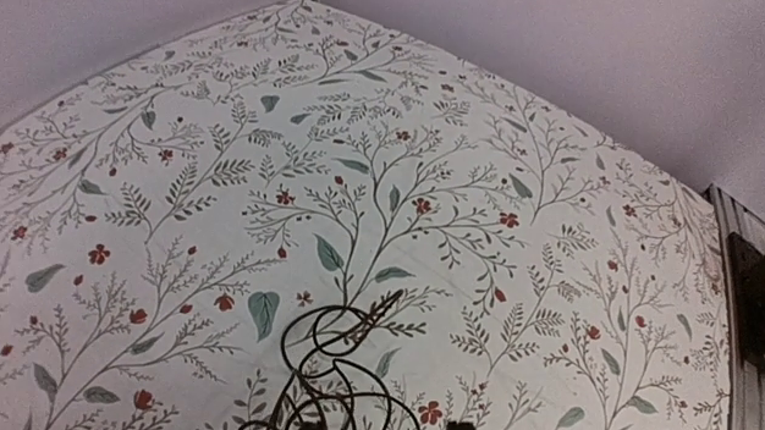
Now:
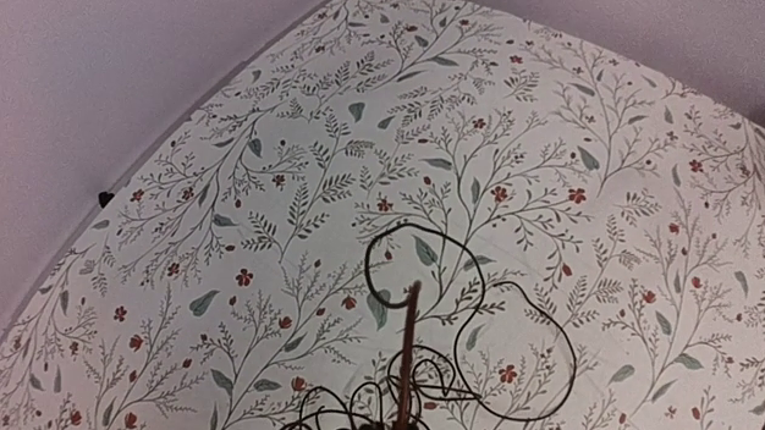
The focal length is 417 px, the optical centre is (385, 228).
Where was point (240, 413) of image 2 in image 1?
[60, 428]
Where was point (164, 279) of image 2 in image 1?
[6, 242]
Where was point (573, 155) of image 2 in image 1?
[504, 181]
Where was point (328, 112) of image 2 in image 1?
[237, 99]
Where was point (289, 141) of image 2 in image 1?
[187, 118]
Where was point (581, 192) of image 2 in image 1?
[513, 217]
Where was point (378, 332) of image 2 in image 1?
[258, 344]
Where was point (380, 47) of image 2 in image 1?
[306, 52]
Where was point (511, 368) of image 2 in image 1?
[434, 405]
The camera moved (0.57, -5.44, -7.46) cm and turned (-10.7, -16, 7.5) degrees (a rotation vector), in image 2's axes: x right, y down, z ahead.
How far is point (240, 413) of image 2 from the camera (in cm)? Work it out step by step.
Match in image 1: (60, 428)
Lens distortion: too large to triangulate
Estimated depth ≈ 29.5 cm
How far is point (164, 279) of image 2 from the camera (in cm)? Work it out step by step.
Match in image 1: (6, 242)
Lens distortion: too large to triangulate
Estimated depth ≈ 36.5 cm
